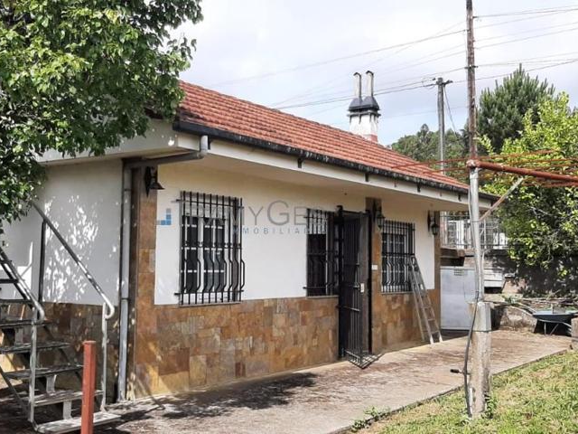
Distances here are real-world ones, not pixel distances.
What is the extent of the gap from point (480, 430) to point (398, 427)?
769 mm

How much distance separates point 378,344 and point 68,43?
811 cm

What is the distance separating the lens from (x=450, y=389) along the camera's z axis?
822cm

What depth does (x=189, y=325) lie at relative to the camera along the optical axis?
770 centimetres

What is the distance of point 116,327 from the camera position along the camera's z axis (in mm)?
7219

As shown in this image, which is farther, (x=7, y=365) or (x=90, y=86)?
(x=7, y=365)

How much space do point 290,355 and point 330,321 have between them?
109 centimetres

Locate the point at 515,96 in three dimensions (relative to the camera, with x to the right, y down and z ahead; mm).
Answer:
(9499, -5084, 28726)

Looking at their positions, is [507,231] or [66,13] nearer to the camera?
[66,13]

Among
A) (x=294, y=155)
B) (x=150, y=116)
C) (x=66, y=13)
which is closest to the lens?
(x=66, y=13)

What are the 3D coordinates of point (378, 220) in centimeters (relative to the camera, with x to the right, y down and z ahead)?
(151, 5, 1134)

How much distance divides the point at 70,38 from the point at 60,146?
80 centimetres

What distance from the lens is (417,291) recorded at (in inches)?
496

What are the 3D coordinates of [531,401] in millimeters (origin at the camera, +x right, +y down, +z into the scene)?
(2519, 1927, 7118)

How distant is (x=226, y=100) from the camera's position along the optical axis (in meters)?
9.83

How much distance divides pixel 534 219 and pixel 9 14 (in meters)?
15.6

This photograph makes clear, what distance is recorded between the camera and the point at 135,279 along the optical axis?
7.18 meters

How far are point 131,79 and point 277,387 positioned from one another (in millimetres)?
4381

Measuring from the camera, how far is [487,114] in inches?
1153

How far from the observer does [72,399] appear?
5.81 meters

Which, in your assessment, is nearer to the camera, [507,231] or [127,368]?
[127,368]

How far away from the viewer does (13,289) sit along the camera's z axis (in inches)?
328

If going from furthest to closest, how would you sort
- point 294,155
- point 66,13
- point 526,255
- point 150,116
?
point 526,255 → point 294,155 → point 150,116 → point 66,13
